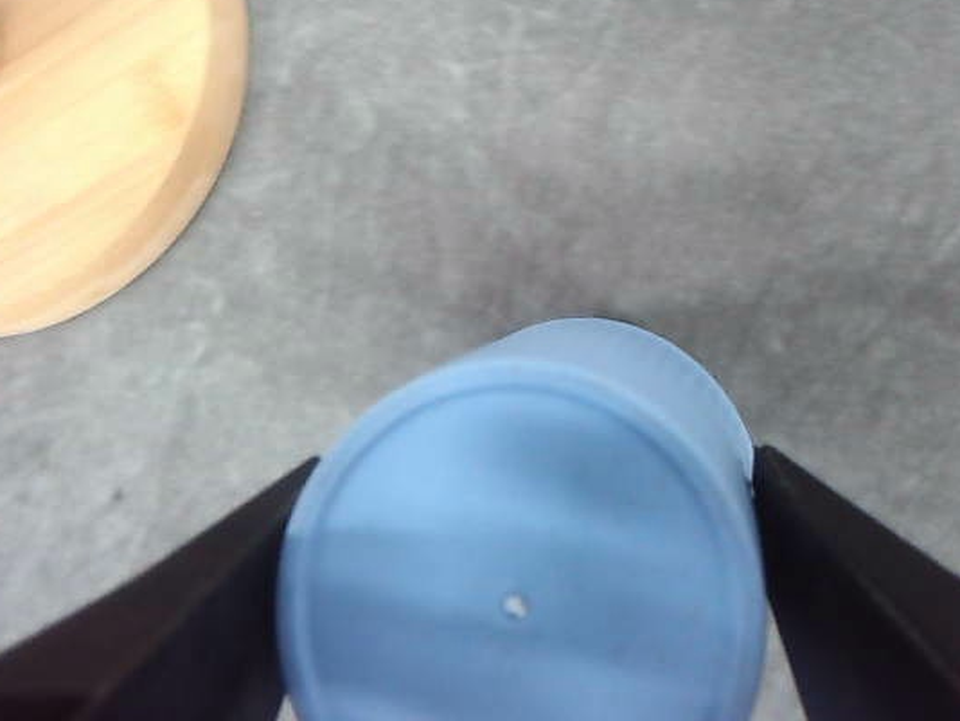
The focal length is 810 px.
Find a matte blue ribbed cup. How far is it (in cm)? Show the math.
Position in the image: (524, 545)
Edge pixels: (290, 519), (754, 519)
Apparent size = 754 − 290 = 464 px
Real size ≈ 5.6 cm
Depth = focal length × real size / apparent size = 810 × 5.6 / 464 = 9.8 cm
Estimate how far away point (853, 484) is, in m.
0.188
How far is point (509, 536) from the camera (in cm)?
9.4
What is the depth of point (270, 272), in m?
0.217
